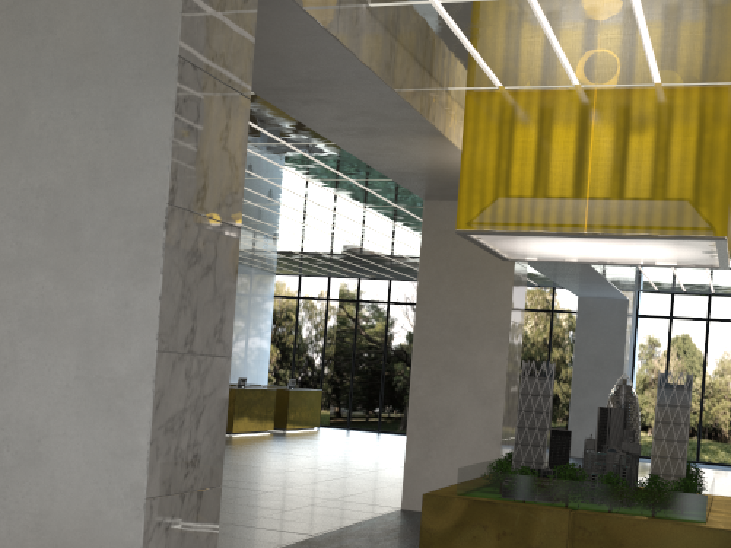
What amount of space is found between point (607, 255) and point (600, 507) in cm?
367

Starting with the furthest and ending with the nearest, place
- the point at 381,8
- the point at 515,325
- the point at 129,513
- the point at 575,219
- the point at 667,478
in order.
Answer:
the point at 515,325
the point at 667,478
the point at 575,219
the point at 381,8
the point at 129,513

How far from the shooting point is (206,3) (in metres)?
8.84

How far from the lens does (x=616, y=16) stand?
498 inches

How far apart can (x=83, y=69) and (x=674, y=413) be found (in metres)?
11.5

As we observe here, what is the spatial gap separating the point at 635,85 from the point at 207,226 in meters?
7.88

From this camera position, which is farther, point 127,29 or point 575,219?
point 575,219

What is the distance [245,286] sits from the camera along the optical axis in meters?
46.7

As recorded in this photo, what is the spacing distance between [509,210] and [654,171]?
168cm

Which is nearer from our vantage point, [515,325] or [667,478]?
[667,478]

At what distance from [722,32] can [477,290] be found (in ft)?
30.2

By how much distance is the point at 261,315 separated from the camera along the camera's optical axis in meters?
48.5

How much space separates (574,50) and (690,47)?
114cm

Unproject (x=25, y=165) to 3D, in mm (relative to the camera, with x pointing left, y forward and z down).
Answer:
(2412, 8684, -784)

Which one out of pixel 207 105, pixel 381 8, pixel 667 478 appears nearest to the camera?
pixel 207 105

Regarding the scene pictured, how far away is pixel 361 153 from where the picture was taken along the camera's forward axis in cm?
1778

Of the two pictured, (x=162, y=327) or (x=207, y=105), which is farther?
(x=207, y=105)

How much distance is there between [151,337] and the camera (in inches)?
327

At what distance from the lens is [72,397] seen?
841cm

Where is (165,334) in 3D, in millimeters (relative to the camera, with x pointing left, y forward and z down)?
(1363, 8396, 410)

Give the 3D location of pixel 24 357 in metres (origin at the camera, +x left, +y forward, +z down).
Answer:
(2.41, 8.55, 0.59)

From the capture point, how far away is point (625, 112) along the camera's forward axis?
50.8 ft

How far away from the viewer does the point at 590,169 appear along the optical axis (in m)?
15.5
